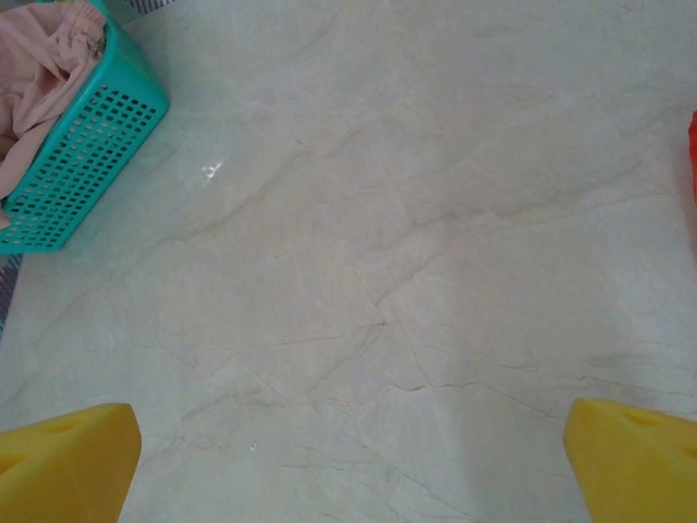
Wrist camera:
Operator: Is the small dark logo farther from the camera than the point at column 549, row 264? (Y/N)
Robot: Not in this picture.
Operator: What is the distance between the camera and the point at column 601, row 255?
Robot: Roughly 26.6cm.
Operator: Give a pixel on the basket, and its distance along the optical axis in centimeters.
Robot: column 82, row 153, 50.1cm
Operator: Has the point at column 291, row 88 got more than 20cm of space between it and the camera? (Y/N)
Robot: Y.
